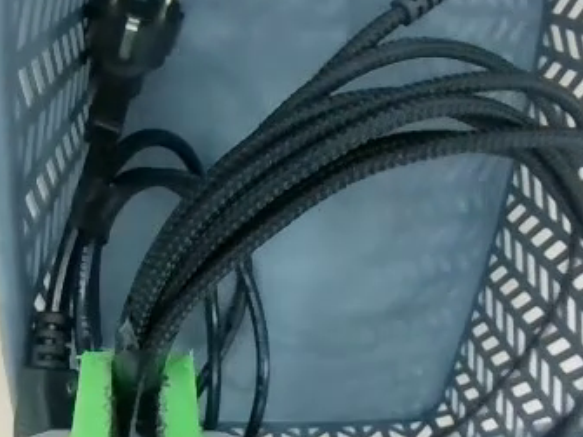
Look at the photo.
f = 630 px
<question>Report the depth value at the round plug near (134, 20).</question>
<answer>Along the camera's viewing axis, the round plug near (134, 20) is 220 mm out.</answer>
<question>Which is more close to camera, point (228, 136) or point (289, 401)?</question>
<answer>Of point (228, 136) and point (289, 401), the camera is closer to point (228, 136).</answer>
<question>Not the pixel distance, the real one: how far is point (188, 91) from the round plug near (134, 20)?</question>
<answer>Going straight from point (188, 91) to the round plug near (134, 20) covers 52 mm.</answer>
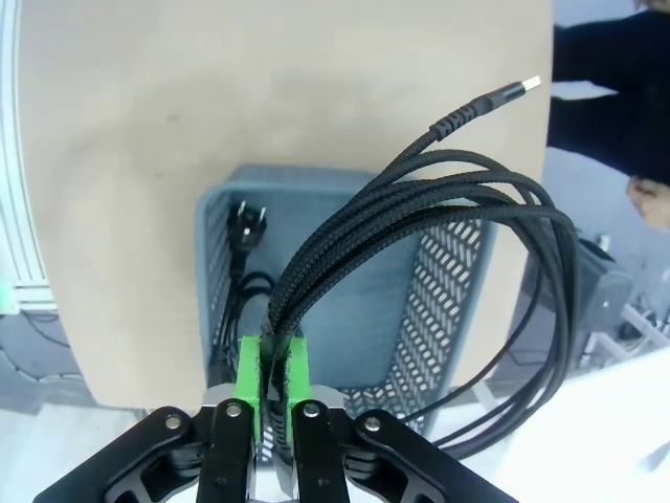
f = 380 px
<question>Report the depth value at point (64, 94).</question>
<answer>Along the camera's viewing axis, point (64, 94) is 291 mm out.</answer>
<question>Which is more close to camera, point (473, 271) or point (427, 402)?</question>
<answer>Of point (473, 271) and point (427, 402), the camera is closer to point (473, 271).</answer>
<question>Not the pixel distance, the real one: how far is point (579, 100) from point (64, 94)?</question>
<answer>Going straight from point (579, 100) to point (64, 94) covers 978 mm.</answer>
